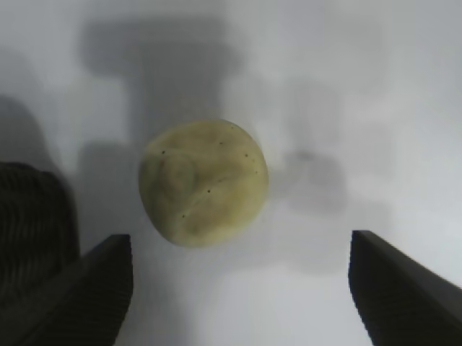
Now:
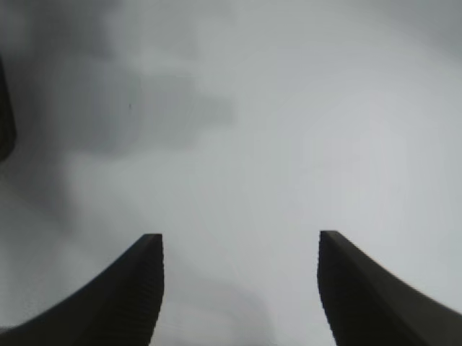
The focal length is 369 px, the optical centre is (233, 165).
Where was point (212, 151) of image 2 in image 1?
out of view
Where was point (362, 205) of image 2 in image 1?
out of view
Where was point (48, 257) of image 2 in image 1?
out of view
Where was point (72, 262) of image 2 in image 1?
out of view
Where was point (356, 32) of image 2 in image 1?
out of view
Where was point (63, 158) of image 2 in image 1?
out of view
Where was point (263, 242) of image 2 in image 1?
out of view
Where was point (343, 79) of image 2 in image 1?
out of view
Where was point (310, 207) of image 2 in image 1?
out of view
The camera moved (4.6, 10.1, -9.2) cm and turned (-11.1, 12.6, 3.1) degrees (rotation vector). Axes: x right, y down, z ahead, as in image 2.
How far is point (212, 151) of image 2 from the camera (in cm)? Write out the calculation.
Same point in image 1: out of view, so can't triangulate
Depth ≈ 30.6 cm
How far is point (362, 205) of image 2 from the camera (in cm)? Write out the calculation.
Same point in image 1: out of view, so can't triangulate
Depth ≈ 32.3 cm
